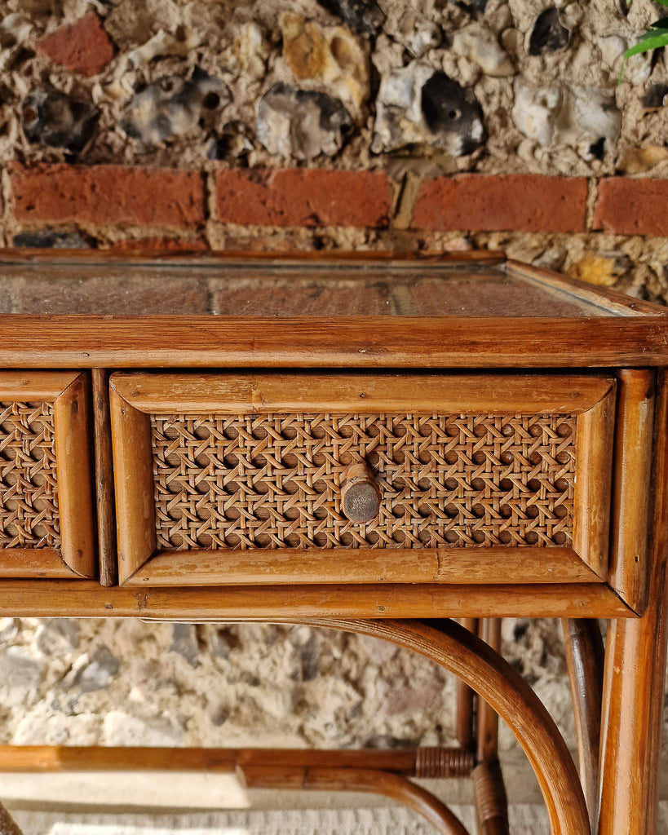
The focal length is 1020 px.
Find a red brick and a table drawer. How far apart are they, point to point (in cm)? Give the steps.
Red brick: at (107, 195), depth ≈ 112.7 cm
Table drawer: at (361, 478), depth ≈ 71.0 cm
Gap across the image ≈ 39.6 cm
Depth gap = 112.7 - 71.0 = 41.7 cm
Distance = √(gap across the image² + depth gap²) = √(39.6² + 41.7²) = 57.5 cm
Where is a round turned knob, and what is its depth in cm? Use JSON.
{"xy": [360, 494], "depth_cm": 71.0}
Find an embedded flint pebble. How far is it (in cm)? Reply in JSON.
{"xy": [174, 107], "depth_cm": 111.4}
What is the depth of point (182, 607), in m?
0.742
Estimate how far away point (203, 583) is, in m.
0.734
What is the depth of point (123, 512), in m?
0.719
